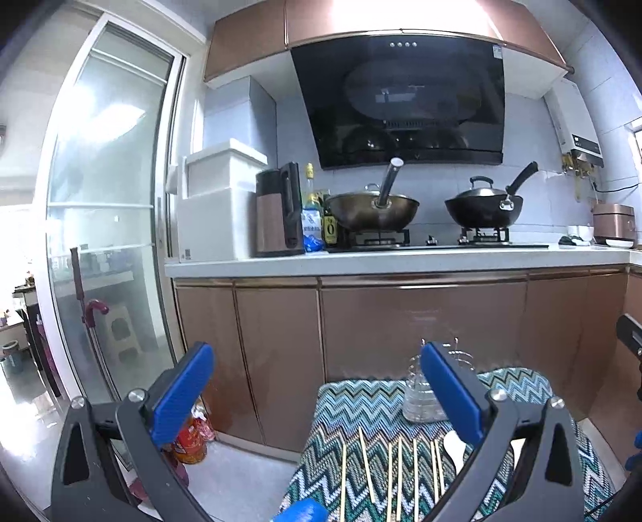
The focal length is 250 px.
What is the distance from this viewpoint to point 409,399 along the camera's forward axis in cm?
42.1

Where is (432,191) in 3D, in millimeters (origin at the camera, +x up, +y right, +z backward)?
(366, 533, -1020)

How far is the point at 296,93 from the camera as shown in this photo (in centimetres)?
107.7

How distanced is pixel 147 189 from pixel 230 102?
53.5cm

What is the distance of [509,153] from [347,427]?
1.366 m

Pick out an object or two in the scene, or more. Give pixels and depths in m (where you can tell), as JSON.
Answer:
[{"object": "holder", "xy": [421, 396], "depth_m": 0.401}, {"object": "chopsticks", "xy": [400, 470], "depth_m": 0.298}, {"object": "glass sliding door", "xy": [104, 200]}]

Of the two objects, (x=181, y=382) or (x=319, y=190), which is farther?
(x=319, y=190)

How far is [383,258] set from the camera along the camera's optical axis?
0.562 m

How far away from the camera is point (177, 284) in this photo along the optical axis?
0.760 metres

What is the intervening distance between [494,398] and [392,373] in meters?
0.608

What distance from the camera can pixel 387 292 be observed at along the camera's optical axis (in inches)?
22.73

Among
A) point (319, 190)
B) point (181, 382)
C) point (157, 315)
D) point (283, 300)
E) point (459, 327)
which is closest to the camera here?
point (181, 382)

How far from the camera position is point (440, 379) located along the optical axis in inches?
3.55

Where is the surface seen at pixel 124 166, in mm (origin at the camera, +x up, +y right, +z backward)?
(414, -772, -690)

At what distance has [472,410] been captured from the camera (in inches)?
2.42

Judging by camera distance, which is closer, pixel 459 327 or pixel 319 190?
pixel 459 327

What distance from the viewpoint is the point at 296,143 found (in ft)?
3.799

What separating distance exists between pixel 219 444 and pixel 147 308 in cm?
68.6
